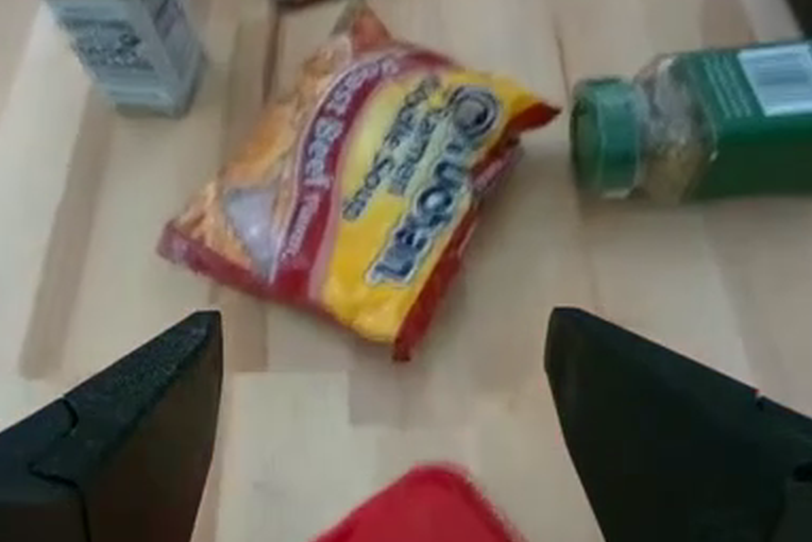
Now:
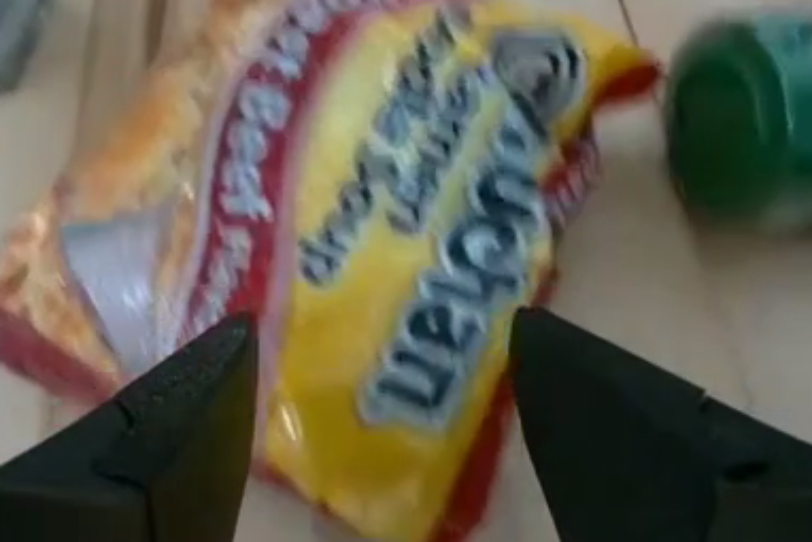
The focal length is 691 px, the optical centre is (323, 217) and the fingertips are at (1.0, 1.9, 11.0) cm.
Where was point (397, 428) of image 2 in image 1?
[384, 286]
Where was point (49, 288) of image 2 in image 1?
[216, 224]
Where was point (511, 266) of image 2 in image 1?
[448, 211]
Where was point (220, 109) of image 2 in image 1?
[305, 131]
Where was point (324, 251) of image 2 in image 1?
[354, 204]
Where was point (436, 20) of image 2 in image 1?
[419, 85]
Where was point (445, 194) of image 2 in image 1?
[417, 176]
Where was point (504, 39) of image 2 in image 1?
[457, 93]
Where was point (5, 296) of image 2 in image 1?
[191, 229]
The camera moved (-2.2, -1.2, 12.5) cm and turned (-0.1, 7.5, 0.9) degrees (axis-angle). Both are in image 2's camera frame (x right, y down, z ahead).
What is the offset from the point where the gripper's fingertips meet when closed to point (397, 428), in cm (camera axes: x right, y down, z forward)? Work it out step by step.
In image 1: (384, 286)
Lens distortion: small
With the camera's turn undone = (384, 286) rotated by (0.1, -7.5, -0.9) degrees = (294, 284)
Shift in y = 284 − 428 = -144 px
Pixels from centre = 284 − 217 = 67 px
Depth = (focal length × move down − pixels from centre × move ahead) / shift = (691 × (-1.2) − 67 × 12.5) / (-144) = (-829.2 − 837.5) / (-144) = -1666.7 / (-144) = 11.6 cm
Right of the camera = (x − centre x) × depth / focal length = (397 − 323) × 11.6 / 691 = 1.2 cm
Down from the camera = (y − centre y) × depth / focal length = (428 − 217) × 11.6 / 691 = 3.5 cm
Offset = (right, down, depth) − fingertips = (1.2, 3.5, 11.6) − (1.0, 1.9, 11.0) = (0.2, 1.6, 0.6) cm
Between the fingers? maybe
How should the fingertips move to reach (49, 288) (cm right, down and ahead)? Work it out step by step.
In image 1: (216, 224)
Lens distortion: small
With the camera's turn undone = (216, 224) rotated by (0.1, -7.5, -0.9) degrees = (121, 225)
Shift in x = 121 − 49 = 72 px
Pixels from centre = 121 − 323 = -202 px
Depth = (focal length × move right − pixels from centre × move ahead) / shift = (691 × (-2.2) − (-202) × 12.5) / 72 = (-1520.2 − (-2525)) / 72 = 1004.8 / 72 = 14.0 cm
Right of the camera = (x − centre x) × depth / focal length = (49 − 323) × 14.0 / 691 = -5.6 cm
Down from the camera = (y − centre y) × depth / focal length = (288 − 217) × 14.0 / 691 = 1.4 cm
Offset = (right, down, depth) − fingertips = (-5.6, 1.4, 14.0) − (1.0, 1.9, 11.0) = (-6.6, -0.5, 3.0) cm
Between the fingers? no
